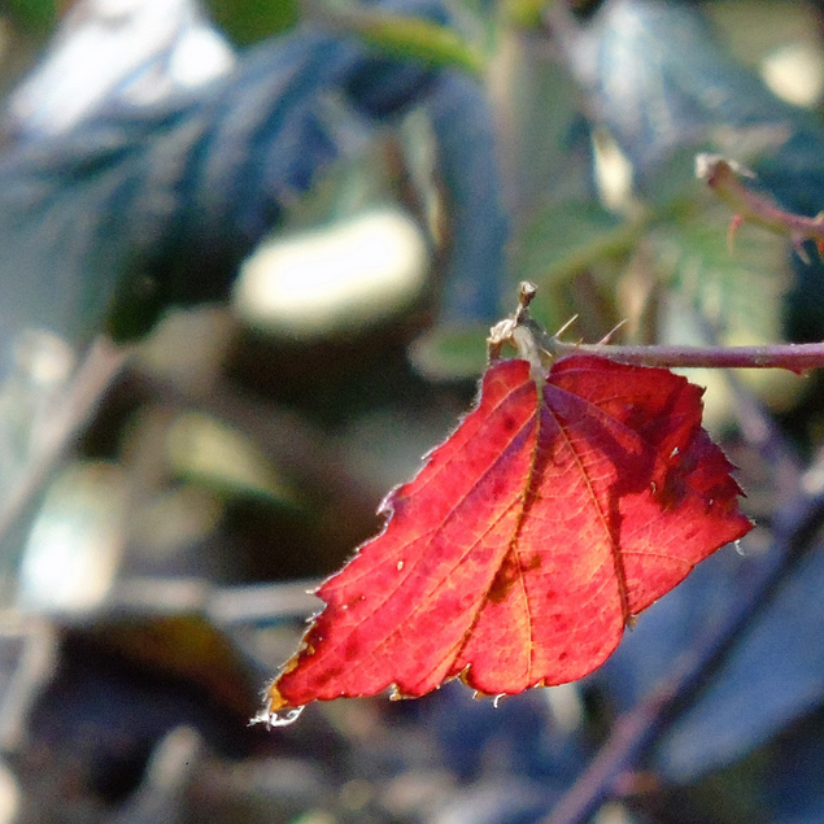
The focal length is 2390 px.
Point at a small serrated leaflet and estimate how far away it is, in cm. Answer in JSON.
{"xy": [524, 539], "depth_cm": 18.6}
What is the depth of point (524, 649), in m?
0.187
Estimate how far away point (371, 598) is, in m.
0.182
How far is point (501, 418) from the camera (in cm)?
18.0
